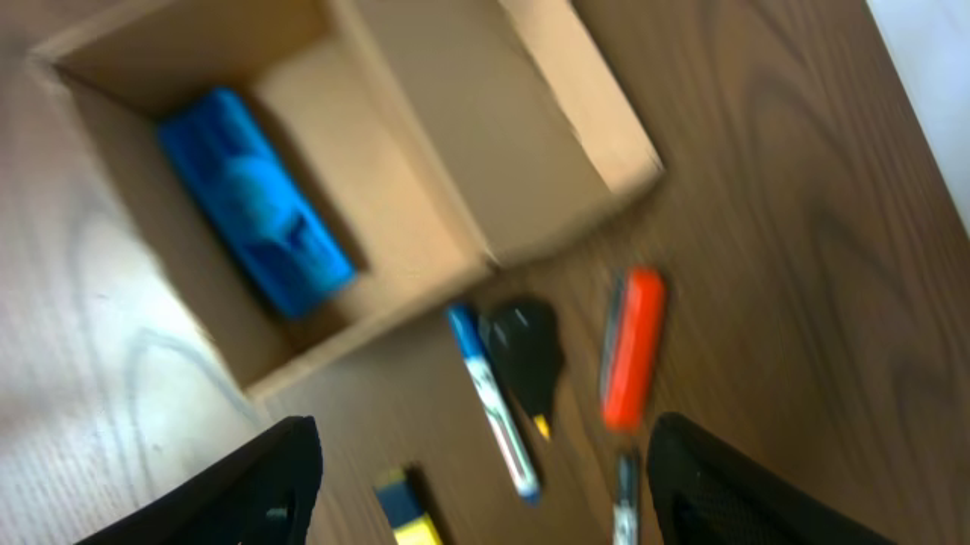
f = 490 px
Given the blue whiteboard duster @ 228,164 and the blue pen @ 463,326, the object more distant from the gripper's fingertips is the blue whiteboard duster.
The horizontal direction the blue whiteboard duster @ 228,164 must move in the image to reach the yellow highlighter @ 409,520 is right.
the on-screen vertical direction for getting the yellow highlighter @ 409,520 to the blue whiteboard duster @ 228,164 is up
